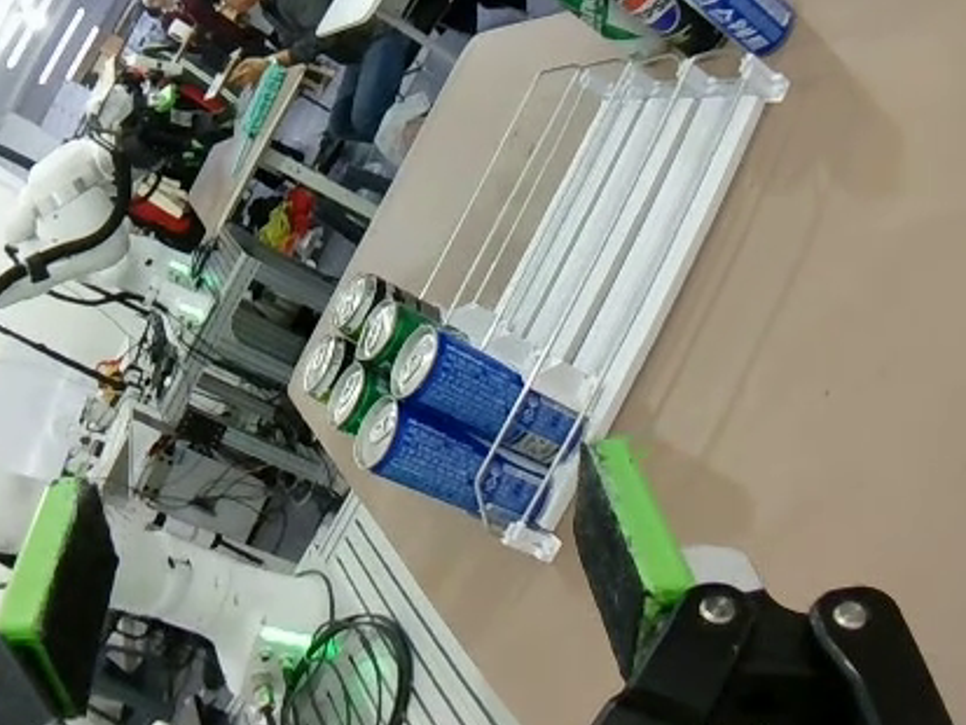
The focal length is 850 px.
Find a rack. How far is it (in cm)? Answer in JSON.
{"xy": [571, 281], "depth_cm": 67.9}
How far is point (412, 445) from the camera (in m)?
0.530
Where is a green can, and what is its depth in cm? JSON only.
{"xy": [363, 384], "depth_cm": 60.6}
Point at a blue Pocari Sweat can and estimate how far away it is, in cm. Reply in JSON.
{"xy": [447, 375], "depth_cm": 53.0}
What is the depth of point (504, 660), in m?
0.537
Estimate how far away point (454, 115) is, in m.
1.124
